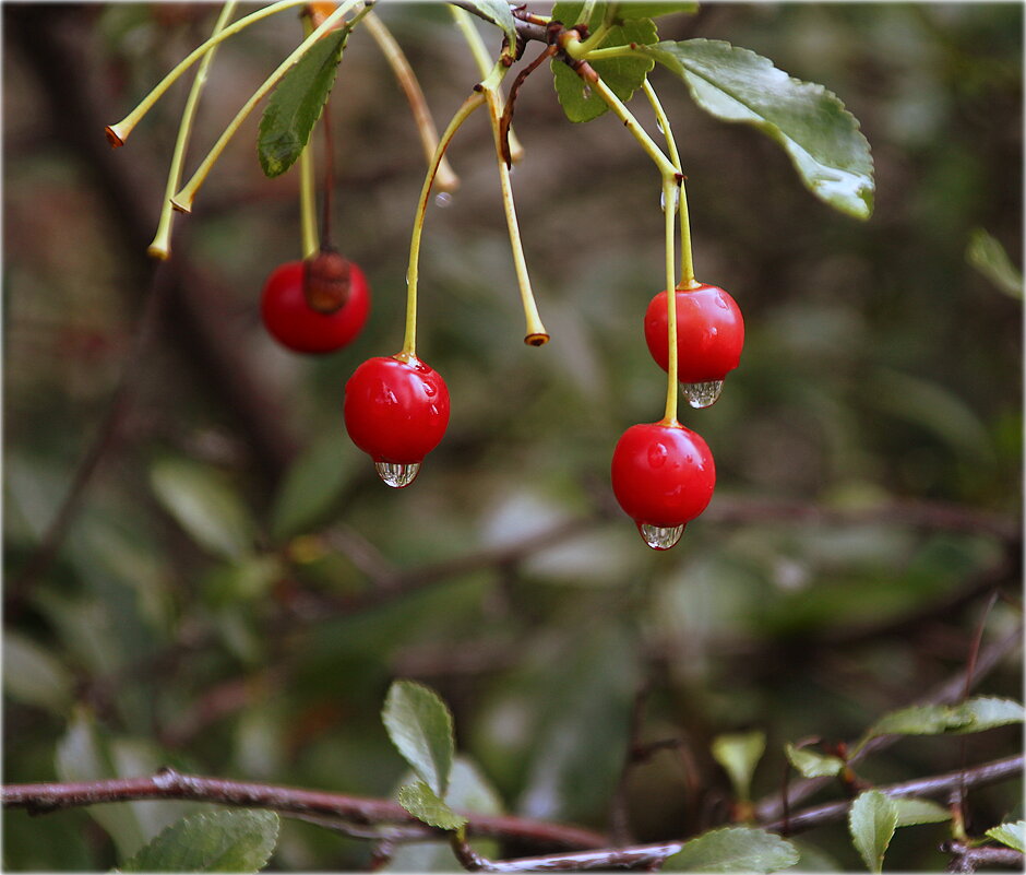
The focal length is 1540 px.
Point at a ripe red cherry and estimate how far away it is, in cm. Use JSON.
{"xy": [396, 414], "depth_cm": 23.1}
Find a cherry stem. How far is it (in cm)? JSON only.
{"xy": [511, 210], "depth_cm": 22.0}
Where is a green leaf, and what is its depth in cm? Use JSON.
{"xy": [780, 116], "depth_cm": 22.1}
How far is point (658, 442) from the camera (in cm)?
23.3
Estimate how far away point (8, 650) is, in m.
0.34
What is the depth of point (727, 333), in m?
0.24
